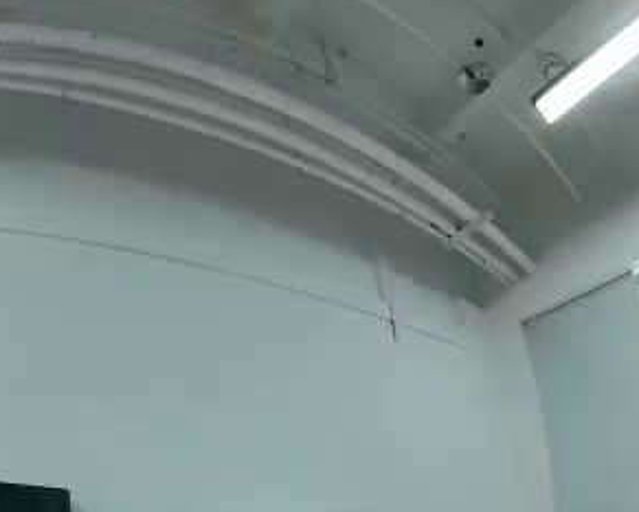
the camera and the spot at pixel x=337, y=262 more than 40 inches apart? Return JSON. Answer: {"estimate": true}
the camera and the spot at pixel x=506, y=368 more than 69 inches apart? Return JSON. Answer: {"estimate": true}
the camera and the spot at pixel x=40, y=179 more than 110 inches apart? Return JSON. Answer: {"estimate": false}
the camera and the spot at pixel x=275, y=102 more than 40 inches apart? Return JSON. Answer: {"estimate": true}
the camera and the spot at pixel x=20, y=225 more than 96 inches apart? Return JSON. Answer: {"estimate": false}
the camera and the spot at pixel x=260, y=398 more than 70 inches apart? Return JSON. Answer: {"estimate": false}
